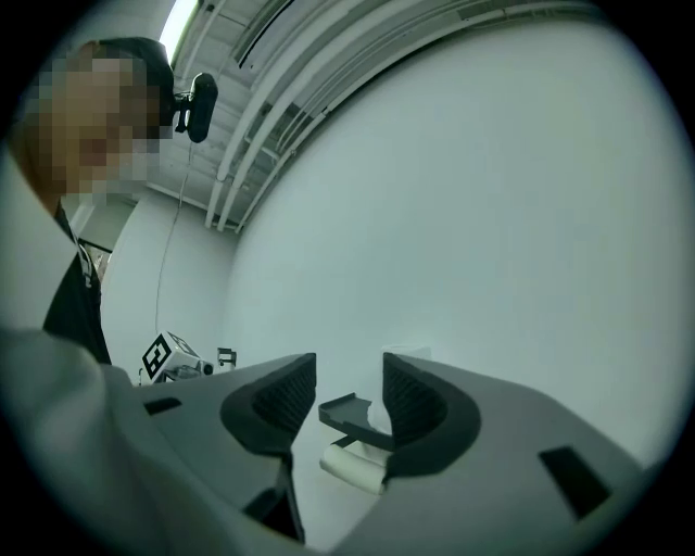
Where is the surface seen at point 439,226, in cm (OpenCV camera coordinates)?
(15.2, -8.2, 24.7)

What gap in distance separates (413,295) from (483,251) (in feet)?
0.407

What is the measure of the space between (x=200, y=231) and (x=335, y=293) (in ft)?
7.864

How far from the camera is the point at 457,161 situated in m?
0.242

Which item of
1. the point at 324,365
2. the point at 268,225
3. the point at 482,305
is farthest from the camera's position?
the point at 268,225

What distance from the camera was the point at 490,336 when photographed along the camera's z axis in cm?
16.0

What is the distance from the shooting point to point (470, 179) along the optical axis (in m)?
0.220

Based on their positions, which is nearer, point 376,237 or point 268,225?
point 376,237

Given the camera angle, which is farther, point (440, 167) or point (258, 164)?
point (258, 164)

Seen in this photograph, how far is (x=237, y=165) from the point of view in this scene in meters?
1.232

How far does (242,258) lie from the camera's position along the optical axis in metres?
1.367

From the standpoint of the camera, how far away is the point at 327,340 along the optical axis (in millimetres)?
356

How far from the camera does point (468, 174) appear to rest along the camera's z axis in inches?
8.79

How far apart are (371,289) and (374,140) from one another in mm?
503

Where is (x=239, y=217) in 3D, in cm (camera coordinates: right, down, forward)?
(-148.2, -79.3, 194.6)

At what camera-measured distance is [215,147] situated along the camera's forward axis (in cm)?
115.5

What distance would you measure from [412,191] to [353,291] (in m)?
0.242

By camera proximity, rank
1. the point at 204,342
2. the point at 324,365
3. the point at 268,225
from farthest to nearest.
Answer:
the point at 204,342 > the point at 268,225 > the point at 324,365

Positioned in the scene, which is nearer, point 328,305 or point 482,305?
point 482,305

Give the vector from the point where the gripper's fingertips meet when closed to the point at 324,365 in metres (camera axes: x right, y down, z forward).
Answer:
(-0.046, 0.150, 0.235)

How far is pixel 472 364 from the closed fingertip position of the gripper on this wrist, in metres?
0.186

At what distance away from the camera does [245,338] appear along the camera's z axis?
30.15 inches

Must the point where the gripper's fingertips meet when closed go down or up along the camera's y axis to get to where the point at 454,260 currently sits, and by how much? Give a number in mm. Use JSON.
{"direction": "up", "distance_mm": 76}

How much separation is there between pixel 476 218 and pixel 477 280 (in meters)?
0.097

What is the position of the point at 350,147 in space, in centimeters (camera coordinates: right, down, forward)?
(1.0, -51.2, 55.7)

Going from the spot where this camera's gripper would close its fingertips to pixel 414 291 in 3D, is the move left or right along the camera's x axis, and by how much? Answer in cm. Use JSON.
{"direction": "right", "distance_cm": 11.4}

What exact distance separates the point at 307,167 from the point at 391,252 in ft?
2.775
